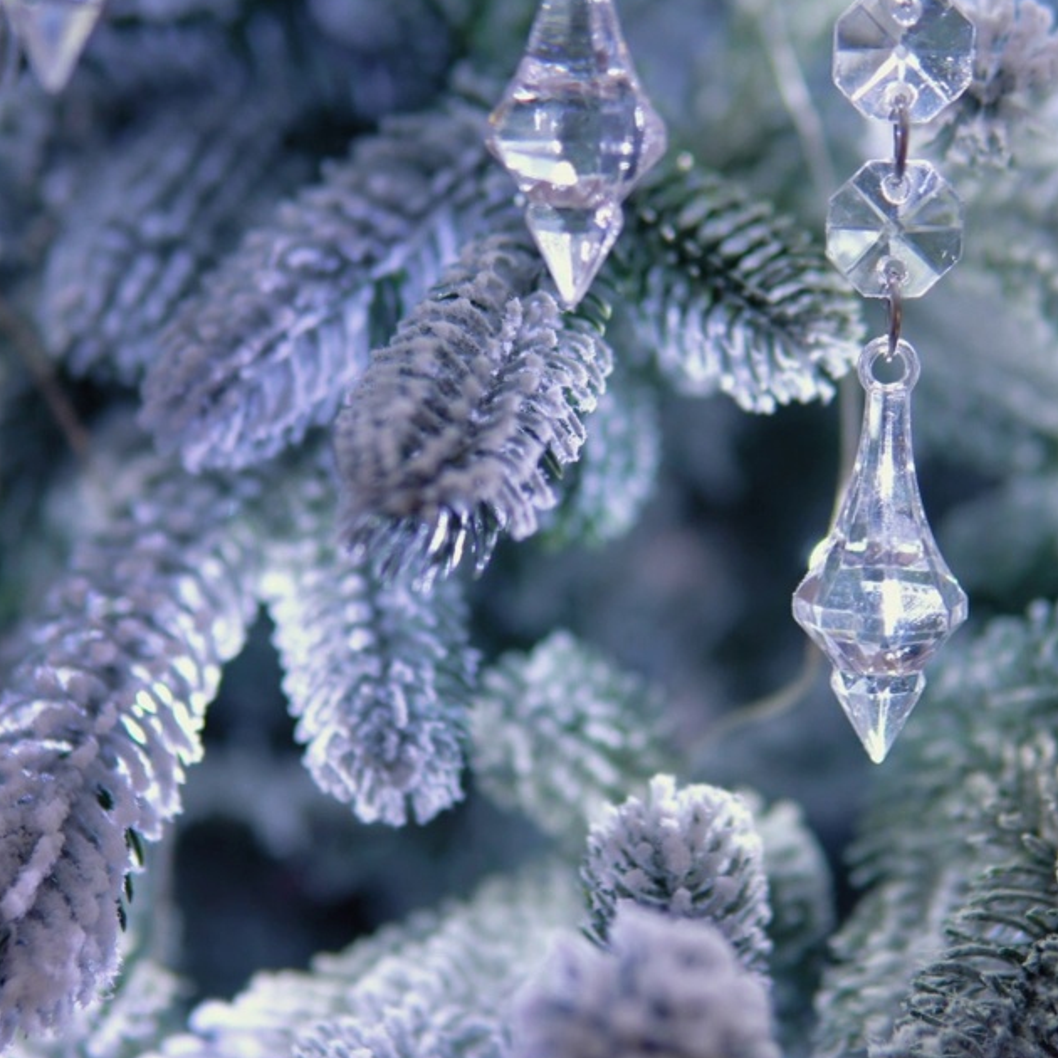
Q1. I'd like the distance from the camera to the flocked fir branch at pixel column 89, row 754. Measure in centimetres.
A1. Approx. 16.4 centimetres

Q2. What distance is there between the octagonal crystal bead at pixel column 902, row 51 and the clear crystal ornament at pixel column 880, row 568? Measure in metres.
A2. Approx. 0.052 metres

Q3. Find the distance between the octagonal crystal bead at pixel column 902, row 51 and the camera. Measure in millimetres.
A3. Approx. 165 millimetres

